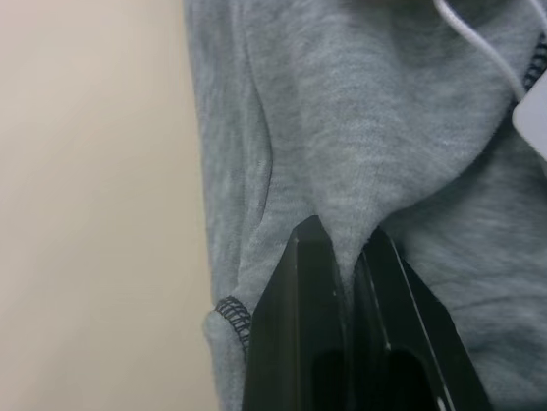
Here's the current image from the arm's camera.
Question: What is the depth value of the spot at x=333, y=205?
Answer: 7.6 centimeters

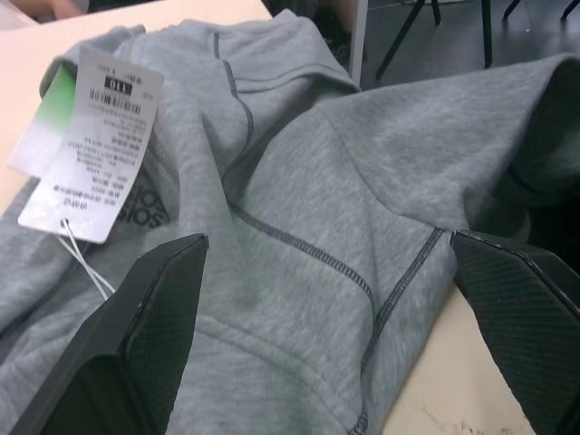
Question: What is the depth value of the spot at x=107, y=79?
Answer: 19.1 centimeters

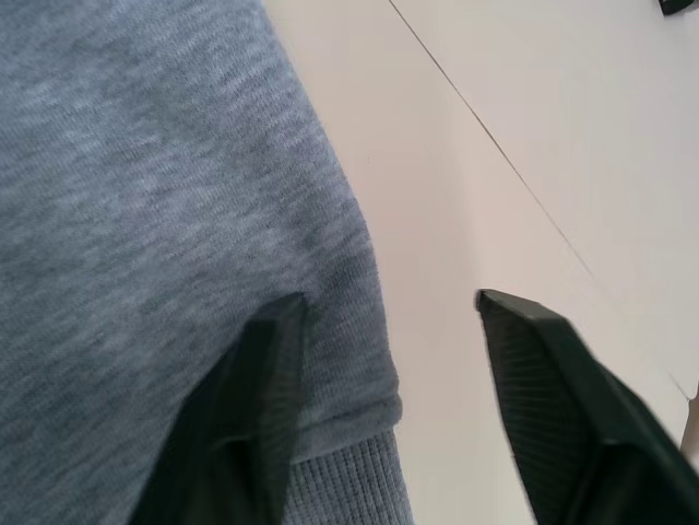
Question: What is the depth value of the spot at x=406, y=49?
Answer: 15.6 centimeters

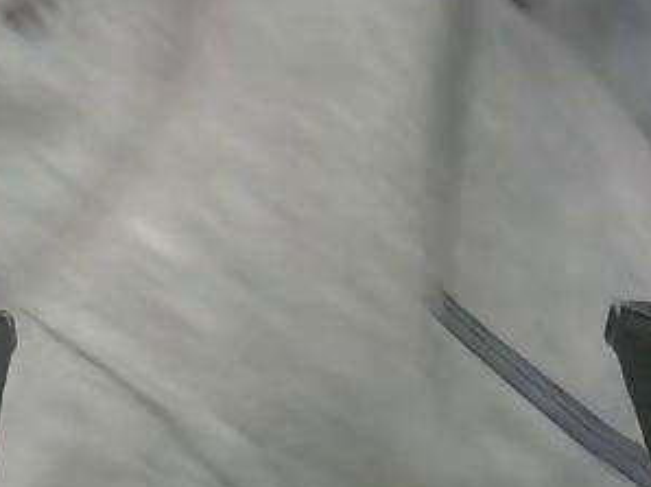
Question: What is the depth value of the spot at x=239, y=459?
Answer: 14.0 centimeters

